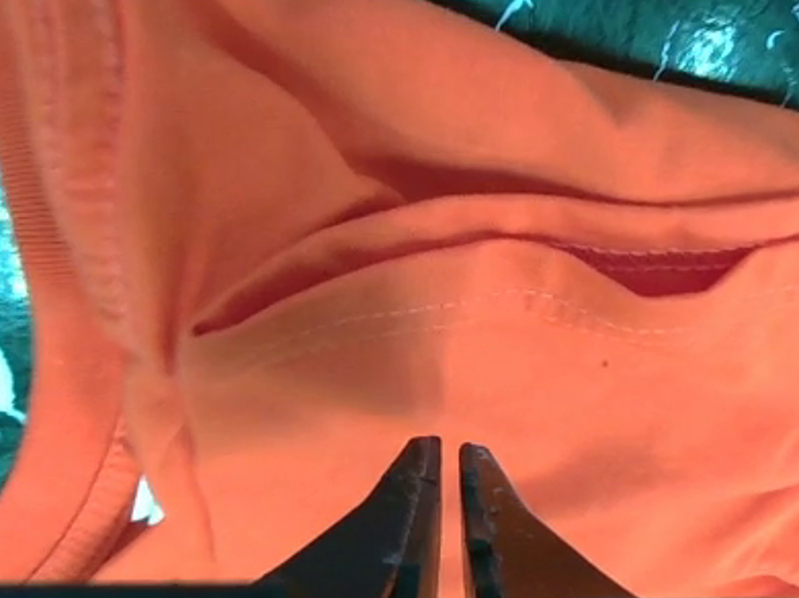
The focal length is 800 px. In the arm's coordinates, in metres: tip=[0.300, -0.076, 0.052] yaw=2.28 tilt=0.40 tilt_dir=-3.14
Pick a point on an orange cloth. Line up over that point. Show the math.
Orange cloth: pixel (781, 355)
Spot straight below the gripper: (420, 388)
Offset right in the picture ≈ 0.084 m
Offset up in the picture ≈ -0.001 m
Picture right, in the arm's axes = (cos(yaw), sin(yaw)) = (cos(2.28), sin(2.28)) = (-0.651, 0.759)
Picture up, in the arm's axes = (-sin(yaw), cos(yaw)) = (-0.759, -0.651)
Move = offset right × picture right + offset up × picture up = 0.084 × (-0.651, 0.759) + (-0.001) × (-0.759, -0.651) = (-0.054, 0.064) m
Target = tip + move = (0.300, -0.076) + (-0.054, 0.064) = (0.246, -0.012) m
Distance to move = √((-0.054)² + 0.064²) = 0.084 m
Lined up to begin with (within 0.02 m)? 0.084 ≥ 0.02, so no
